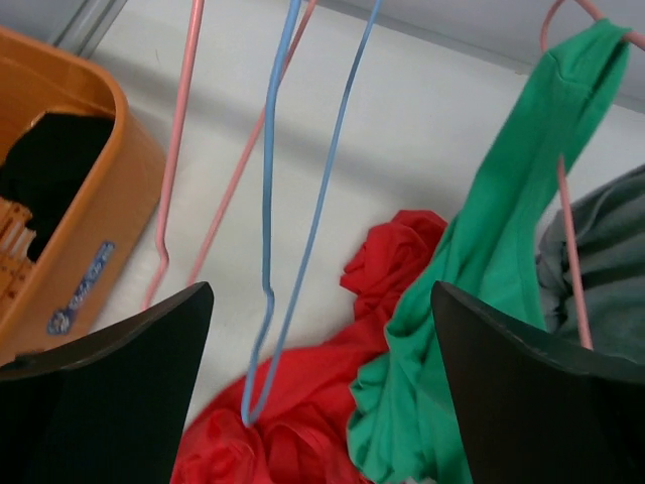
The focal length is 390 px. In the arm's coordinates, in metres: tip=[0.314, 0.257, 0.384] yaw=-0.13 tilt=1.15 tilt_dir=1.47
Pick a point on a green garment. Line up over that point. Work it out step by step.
Green garment: pixel (404, 431)
Spot straight below the gripper: (340, 333)
Error right in the image ~ 0.064 m
Error up in the image ~ -0.098 m
Image right, in the arm's axes = (cos(yaw), sin(yaw)) = (cos(-0.13), sin(-0.13)) = (0.992, -0.130)
Image up, in the arm's axes = (-sin(yaw), cos(yaw)) = (0.130, 0.992)
Move = error right * image right + error up * image up = 0.064 * (0.992, -0.130) + (-0.098) * (0.130, 0.992) = (0.051, -0.106) m
Target = tip + move = (0.314, 0.257) + (0.051, -0.106) = (0.365, 0.151) m
Length of the move = sqrt(0.051**2 + (-0.106)**2) = 0.118 m
Lined up before the move (within 0.02 m)? 0.118 >= 0.02, so no
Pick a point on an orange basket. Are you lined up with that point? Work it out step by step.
Orange basket: pixel (50, 307)
Spot straight below the gripper: (340, 333)
Error right in the image ~ -0.305 m
Error up in the image ~ 0.024 m
Image right, in the arm's axes = (cos(yaw), sin(yaw)) = (cos(-0.13), sin(-0.13)) = (0.992, -0.130)
Image up, in the arm's axes = (-sin(yaw), cos(yaw)) = (0.130, 0.992)
Move = error right * image right + error up * image up = -0.305 * (0.992, -0.130) + 0.024 * (0.130, 0.992) = (-0.299, 0.063) m
Target = tip + move = (0.314, 0.257) + (-0.299, 0.063) = (0.015, 0.320) m
Length of the move = sqrt((-0.299)**2 + 0.063**2) = 0.306 m
Lined up (within 0.02 m)? 0.306 >= 0.02, so no
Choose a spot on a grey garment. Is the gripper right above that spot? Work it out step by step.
Grey garment: pixel (610, 216)
Spot straight below the gripper: (340, 333)
Error right in the image ~ 0.249 m
Error up in the image ~ 0.096 m
Image right, in the arm's axes = (cos(yaw), sin(yaw)) = (cos(-0.13), sin(-0.13)) = (0.992, -0.130)
Image up, in the arm's axes = (-sin(yaw), cos(yaw)) = (0.130, 0.992)
Move = error right * image right + error up * image up = 0.249 * (0.992, -0.130) + 0.096 * (0.130, 0.992) = (0.259, 0.063) m
Target = tip + move = (0.314, 0.257) + (0.259, 0.063) = (0.573, 0.320) m
Length of the move = sqrt(0.259**2 + 0.063**2) = 0.267 m
Lined up (within 0.02 m)? 0.267 >= 0.02, so no
